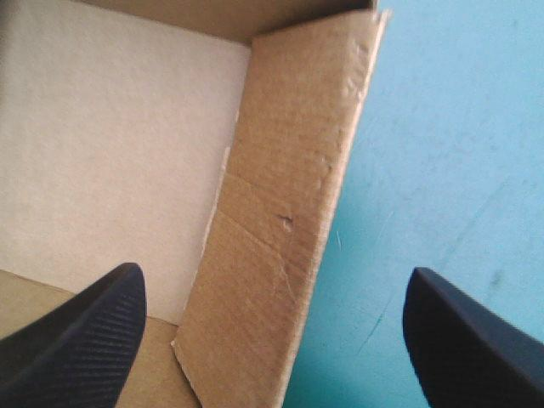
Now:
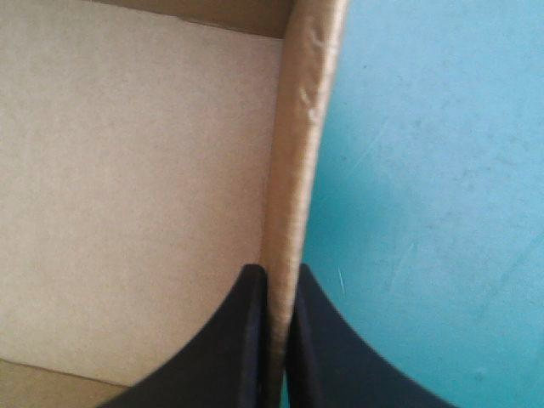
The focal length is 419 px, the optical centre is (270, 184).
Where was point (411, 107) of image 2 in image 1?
[391, 109]
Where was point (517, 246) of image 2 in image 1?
[468, 214]
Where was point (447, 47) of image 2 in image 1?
[415, 68]
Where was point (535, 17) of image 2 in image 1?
[476, 49]
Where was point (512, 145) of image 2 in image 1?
[462, 139]
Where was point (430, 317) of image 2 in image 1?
[405, 269]
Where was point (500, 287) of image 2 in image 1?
[456, 245]
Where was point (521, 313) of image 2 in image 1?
[473, 266]
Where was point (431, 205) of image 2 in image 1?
[405, 182]
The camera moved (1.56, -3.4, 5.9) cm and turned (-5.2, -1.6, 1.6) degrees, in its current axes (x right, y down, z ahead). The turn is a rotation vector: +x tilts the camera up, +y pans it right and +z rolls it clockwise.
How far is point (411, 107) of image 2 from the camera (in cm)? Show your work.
Match in image 1: (391, 109)
Lens distortion: small
Corrected for the turn = (391, 109) rotated by (5.2, 1.6, -1.6) degrees = (404, 65)
Shift in y = 65 - 107 = -42 px
Pixels from centre = 65 - 184 = -119 px
Depth = (focal length * move down - pixels from centre * move ahead) / shift = (419 * (-3.4) - (-119) * 5.9) / (-42) = (-1424.6 - (-702.1)) / (-42) = -722.5 / (-42) = 17.2 cm
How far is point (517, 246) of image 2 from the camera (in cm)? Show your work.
Match in image 1: (468, 214)
Lens distortion: small
Corrected for the turn = (468, 214) rotated by (5.2, 1.6, -1.6) degrees = (482, 170)
Shift in y = 170 - 246 = -76 px
Pixels from centre = 170 - 184 = -14 px
Depth = (focal length * move down - pixels from centre * move ahead) / shift = (419 * (-3.4) - (-14) * 5.9) / (-76) = (-1424.6 - (-82.6)) / (-76) = -1342 / (-76) = 17.7 cm
